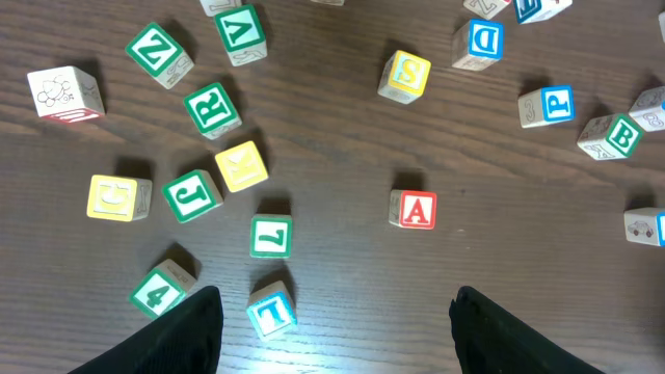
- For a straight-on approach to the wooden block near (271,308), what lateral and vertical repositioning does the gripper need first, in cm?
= 4.6 left, 11.9 down
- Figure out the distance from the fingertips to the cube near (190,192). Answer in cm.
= 18.2
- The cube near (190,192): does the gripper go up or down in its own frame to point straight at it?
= down
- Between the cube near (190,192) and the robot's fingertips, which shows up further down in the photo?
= the robot's fingertips
